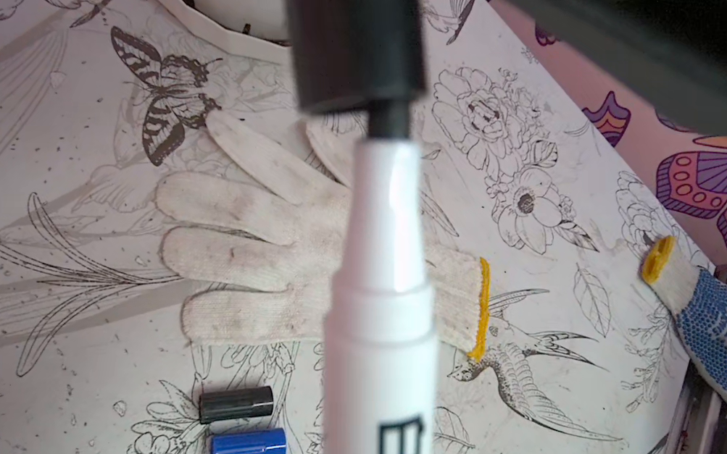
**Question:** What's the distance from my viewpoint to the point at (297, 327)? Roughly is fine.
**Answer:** 27 centimetres

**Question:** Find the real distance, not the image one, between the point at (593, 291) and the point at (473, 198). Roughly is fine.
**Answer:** 13 centimetres

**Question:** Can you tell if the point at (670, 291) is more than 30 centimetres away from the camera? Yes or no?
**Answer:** yes

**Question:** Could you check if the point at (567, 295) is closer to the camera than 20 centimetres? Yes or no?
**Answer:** no

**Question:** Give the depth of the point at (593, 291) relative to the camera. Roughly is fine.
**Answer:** 40 centimetres

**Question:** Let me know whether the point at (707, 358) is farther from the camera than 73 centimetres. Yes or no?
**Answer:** no

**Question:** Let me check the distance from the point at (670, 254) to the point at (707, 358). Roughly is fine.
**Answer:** 9 centimetres

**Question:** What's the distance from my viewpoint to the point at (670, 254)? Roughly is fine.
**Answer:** 45 centimetres

